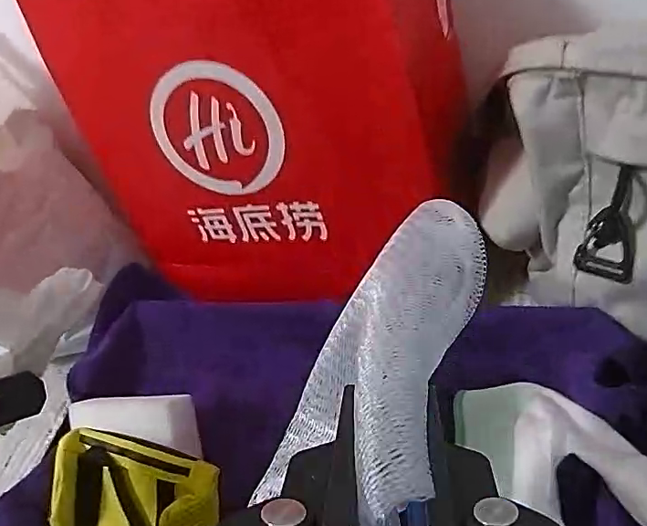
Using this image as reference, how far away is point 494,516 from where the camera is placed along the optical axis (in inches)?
2.75

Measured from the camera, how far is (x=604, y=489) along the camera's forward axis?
213 mm

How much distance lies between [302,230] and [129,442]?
15.8 cm

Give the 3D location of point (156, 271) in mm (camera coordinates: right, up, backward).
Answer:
(-129, -7, -421)

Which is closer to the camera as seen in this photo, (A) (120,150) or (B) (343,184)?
(B) (343,184)

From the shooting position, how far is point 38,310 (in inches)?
8.22

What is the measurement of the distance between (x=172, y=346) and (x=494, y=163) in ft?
0.82

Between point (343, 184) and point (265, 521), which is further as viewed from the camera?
point (343, 184)

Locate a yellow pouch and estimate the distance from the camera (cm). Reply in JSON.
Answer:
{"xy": [131, 488], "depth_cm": 27.9}

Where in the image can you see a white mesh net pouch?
(405, 314)

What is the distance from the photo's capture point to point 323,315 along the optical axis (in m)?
0.35

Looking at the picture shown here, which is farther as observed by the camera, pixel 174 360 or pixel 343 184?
pixel 174 360

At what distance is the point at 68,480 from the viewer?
10.97 inches

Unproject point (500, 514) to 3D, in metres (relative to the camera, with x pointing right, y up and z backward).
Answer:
(0.024, -0.035, -0.070)

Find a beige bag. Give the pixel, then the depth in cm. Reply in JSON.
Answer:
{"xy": [597, 150], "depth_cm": 25.1}

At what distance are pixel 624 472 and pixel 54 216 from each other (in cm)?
38.9

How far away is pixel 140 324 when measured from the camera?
398 mm

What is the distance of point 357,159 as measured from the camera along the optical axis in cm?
28.7

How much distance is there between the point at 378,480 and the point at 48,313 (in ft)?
0.57

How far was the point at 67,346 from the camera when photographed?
0.41 metres
